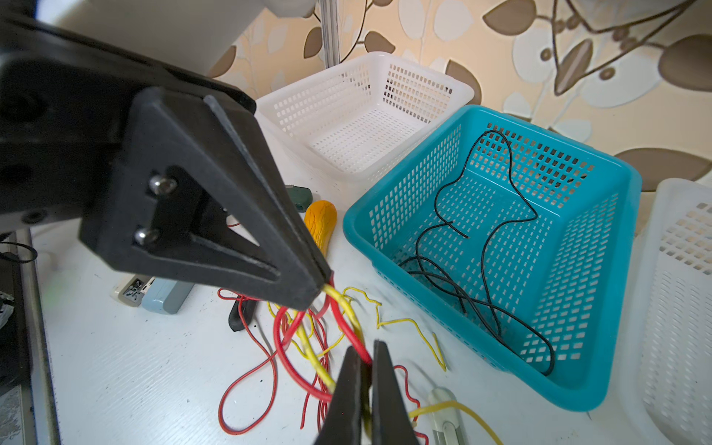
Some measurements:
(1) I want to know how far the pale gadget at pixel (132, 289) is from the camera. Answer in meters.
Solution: 0.309
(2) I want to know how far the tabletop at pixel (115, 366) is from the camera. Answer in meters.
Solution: 0.282
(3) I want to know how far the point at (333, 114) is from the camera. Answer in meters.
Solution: 0.550
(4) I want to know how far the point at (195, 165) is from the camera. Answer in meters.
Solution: 0.080
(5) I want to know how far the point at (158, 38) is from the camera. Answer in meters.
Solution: 0.087
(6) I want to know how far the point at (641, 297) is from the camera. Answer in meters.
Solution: 0.232
